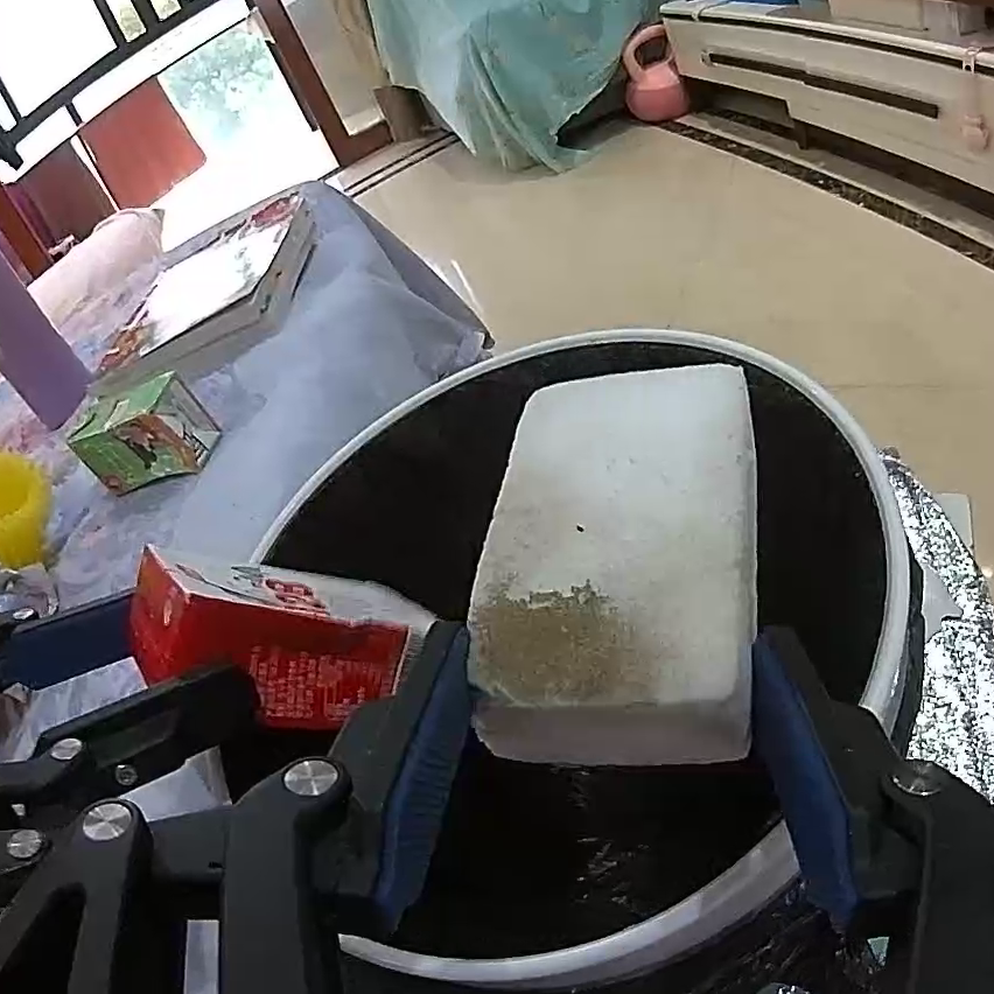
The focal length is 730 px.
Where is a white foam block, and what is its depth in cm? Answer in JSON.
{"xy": [635, 543], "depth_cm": 12.1}
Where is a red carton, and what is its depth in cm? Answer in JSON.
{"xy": [273, 630], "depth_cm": 14.1}
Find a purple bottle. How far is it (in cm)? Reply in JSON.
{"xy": [5, 321], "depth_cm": 39.2}
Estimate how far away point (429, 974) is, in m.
0.101
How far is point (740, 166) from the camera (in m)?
1.369
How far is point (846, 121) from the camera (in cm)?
115.3
